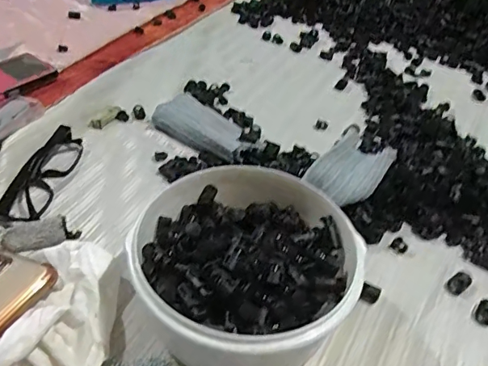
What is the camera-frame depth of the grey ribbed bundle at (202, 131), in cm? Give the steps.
Edges: (159, 104), (237, 149)
Physical size across the line of sight: about 10.1 cm
Size in pixels = sqrt((237 - 159)^2 + (149 - 104)^2) = 90 px
Focal length: about 470 px
Depth = focal length * physical size / size in pixels = 470 * 10.1 / 90 = 52.7 cm
